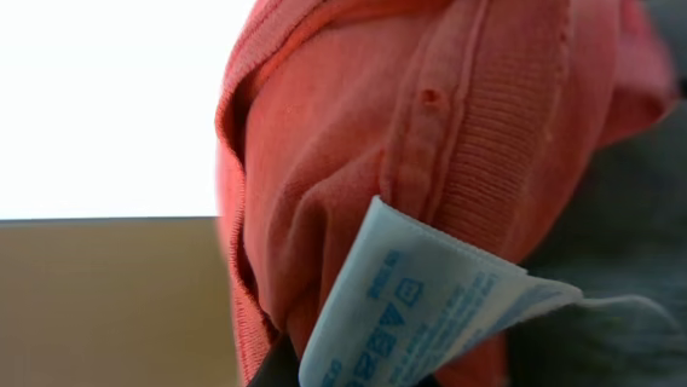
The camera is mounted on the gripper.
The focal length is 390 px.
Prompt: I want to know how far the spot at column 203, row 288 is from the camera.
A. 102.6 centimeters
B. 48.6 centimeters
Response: B. 48.6 centimeters

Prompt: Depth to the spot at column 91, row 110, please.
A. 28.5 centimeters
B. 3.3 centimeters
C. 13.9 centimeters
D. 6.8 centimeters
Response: A. 28.5 centimeters

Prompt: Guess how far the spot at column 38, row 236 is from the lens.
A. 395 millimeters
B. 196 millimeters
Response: A. 395 millimeters

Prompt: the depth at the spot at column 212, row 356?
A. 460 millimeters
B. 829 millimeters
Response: A. 460 millimeters

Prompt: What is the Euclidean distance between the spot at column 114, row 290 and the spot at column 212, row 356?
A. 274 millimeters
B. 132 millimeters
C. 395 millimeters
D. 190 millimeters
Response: B. 132 millimeters

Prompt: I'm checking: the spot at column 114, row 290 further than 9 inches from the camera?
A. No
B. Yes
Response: B. Yes

